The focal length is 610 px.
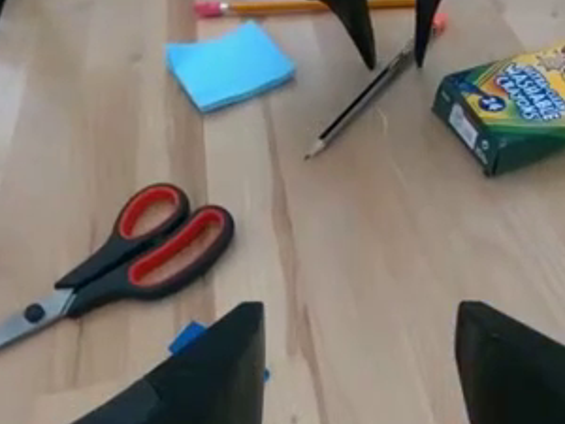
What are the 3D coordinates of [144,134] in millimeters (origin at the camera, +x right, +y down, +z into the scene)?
(-95, -53, 425)

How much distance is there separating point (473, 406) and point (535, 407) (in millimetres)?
21

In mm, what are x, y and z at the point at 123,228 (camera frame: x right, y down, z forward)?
(-91, 10, 355)

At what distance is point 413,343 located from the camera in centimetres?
29.1

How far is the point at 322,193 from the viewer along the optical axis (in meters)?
0.366

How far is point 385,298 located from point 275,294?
57mm

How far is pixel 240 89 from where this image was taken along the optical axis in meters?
0.434

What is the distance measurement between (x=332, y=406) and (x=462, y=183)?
155mm

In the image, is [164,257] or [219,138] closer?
[164,257]

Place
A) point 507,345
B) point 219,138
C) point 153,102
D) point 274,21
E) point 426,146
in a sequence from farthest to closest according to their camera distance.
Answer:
point 274,21 > point 153,102 > point 219,138 > point 426,146 > point 507,345

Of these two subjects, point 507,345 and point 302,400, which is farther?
point 302,400

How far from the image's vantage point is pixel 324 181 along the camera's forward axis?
1.219 ft

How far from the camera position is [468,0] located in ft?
1.579

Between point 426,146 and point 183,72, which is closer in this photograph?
point 426,146

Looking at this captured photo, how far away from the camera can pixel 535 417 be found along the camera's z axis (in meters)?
0.076

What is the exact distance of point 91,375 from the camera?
304 millimetres

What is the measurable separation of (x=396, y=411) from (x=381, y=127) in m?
0.193

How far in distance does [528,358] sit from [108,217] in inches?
12.92

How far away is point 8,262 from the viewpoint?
36.3 centimetres

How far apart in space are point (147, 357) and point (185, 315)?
28 mm

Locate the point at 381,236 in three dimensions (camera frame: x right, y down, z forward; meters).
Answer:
(0.055, 0.014, 0.338)

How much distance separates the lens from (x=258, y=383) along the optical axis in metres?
0.096

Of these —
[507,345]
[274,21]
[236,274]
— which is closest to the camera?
[507,345]
